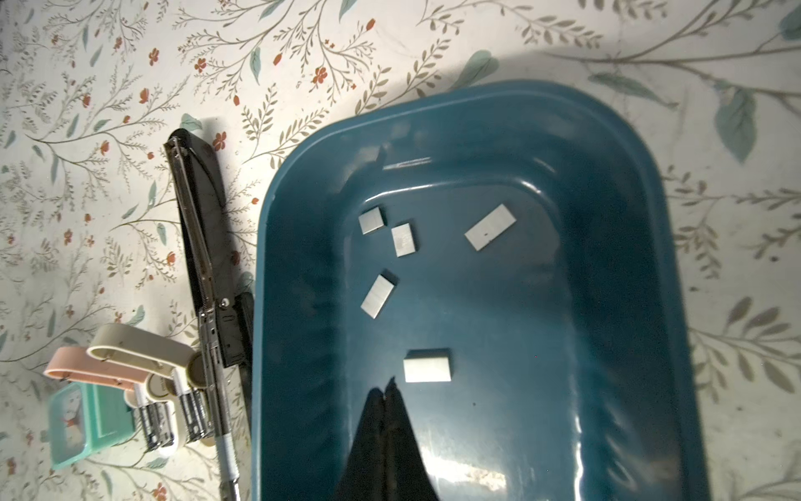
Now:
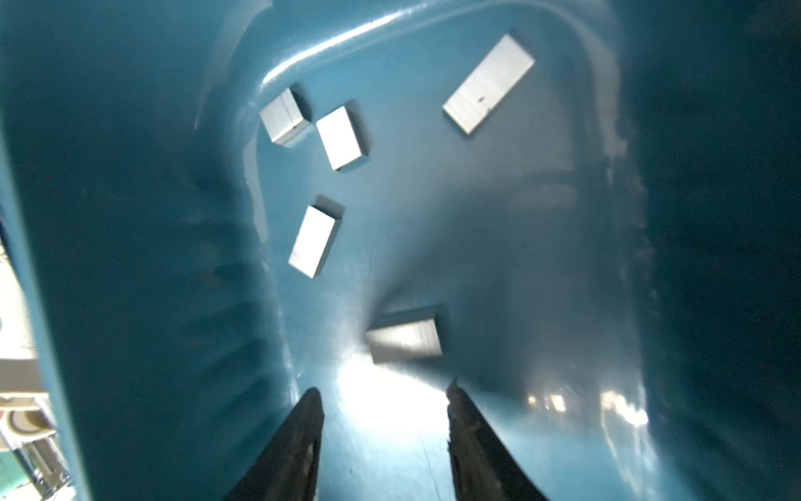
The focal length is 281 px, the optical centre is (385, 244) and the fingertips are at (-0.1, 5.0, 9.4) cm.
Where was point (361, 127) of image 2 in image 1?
[416, 235]
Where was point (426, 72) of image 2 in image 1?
[457, 213]
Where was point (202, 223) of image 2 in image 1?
[312, 277]
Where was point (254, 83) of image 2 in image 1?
[358, 202]
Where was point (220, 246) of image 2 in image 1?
[319, 291]
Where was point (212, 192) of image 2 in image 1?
[323, 259]
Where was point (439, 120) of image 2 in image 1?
[462, 240]
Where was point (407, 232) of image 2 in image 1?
[435, 300]
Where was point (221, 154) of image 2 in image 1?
[332, 238]
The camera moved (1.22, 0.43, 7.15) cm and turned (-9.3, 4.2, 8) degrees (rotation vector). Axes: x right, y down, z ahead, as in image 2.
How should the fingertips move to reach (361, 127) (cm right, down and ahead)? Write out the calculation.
Same point in image 1: (416, 235)
Lens distortion: small, but non-square pixels can throw off triangulation
Estimated depth: about 10.1 cm
Right of the camera: about -0.9 cm
Down from the camera: about -3.9 cm
From the fingertips = (right, down, depth) - fingertips = (-0.9, -3.9, 10.1) - (-0.1, 5.0, 9.4) = (-0.8, -8.9, 0.7) cm
Would the fingertips close on that exact spot? no
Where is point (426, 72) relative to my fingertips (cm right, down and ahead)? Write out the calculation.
Same point in image 1: (457, 213)
Lens distortion: small, but non-square pixels can throw off triangulation
Estimated depth: about 9.4 cm
Right of the camera: about 1.4 cm
Down from the camera: about -5.4 cm
From the fingertips = (right, down, depth) - fingertips = (1.4, -5.4, 9.4) - (-0.1, 5.0, 9.4) = (1.5, -10.4, 0.0) cm
Would the fingertips close on that exact spot? no
